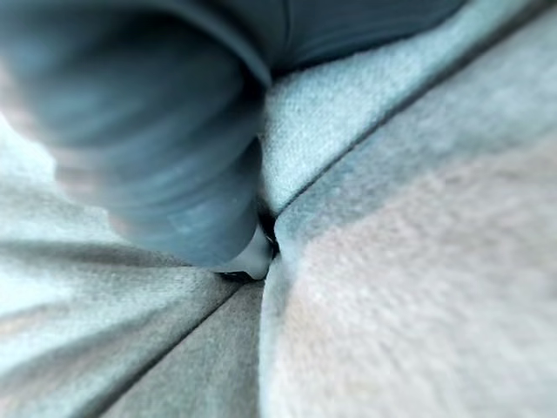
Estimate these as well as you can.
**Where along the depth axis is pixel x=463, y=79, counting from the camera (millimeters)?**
50 mm

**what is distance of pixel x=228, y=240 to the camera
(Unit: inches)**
2.6 in

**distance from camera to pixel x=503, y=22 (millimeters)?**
44 mm

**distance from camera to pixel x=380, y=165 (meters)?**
0.061 m

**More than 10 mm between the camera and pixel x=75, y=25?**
Yes

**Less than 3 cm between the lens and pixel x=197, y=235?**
No

